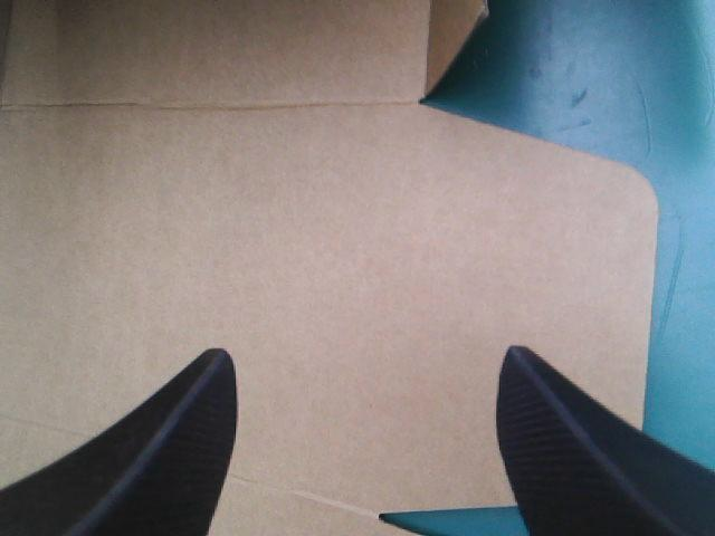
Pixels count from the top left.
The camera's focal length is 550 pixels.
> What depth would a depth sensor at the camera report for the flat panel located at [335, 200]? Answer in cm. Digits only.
26.0
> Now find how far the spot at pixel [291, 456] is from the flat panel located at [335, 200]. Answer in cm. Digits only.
12.1
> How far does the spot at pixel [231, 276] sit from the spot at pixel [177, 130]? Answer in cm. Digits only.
8.6
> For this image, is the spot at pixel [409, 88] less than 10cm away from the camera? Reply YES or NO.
NO
